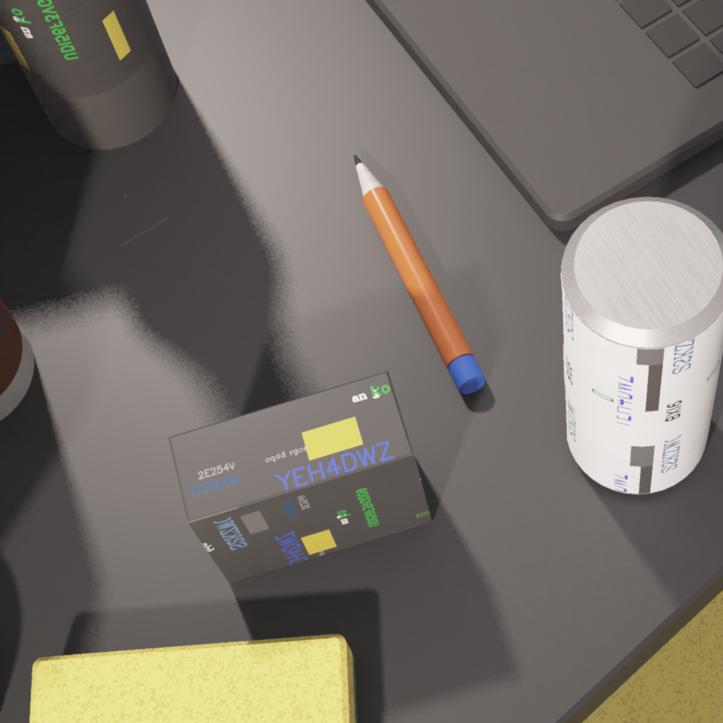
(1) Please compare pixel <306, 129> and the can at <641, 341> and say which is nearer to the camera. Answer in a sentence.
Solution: The can at <641, 341> is closest.
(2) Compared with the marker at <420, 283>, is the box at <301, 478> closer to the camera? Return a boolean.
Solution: true
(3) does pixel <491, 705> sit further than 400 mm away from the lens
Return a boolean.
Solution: true
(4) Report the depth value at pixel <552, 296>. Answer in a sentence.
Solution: I'd estimate 628 mm.
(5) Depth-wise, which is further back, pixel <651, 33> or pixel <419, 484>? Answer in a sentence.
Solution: Pixel <651, 33> is the more distant one.
